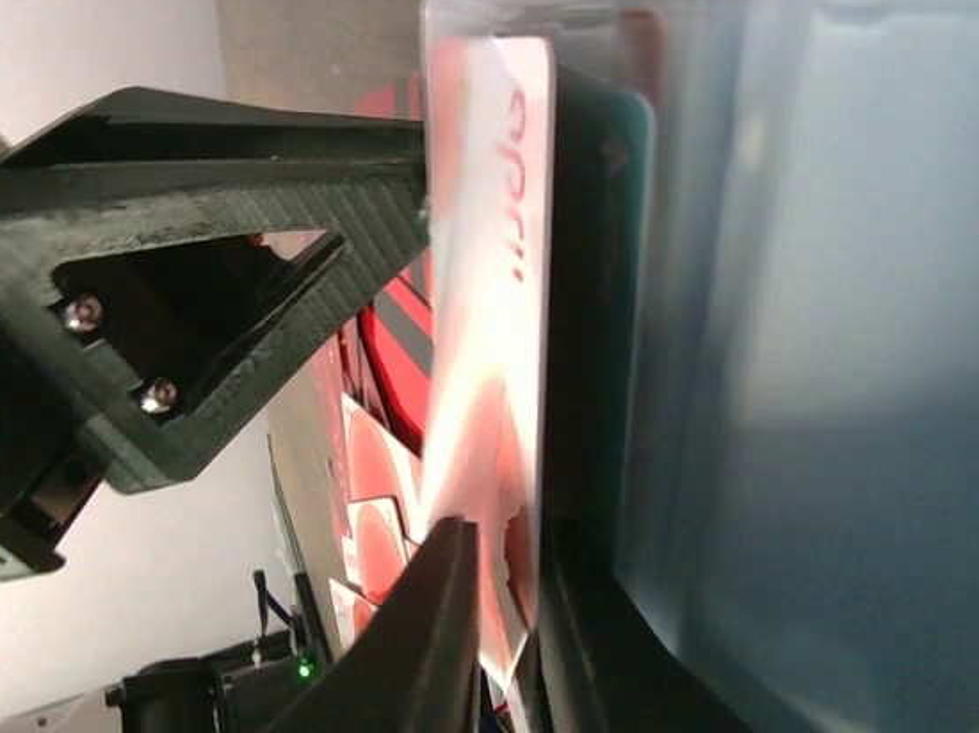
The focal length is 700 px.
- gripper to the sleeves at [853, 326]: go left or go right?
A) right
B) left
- A)
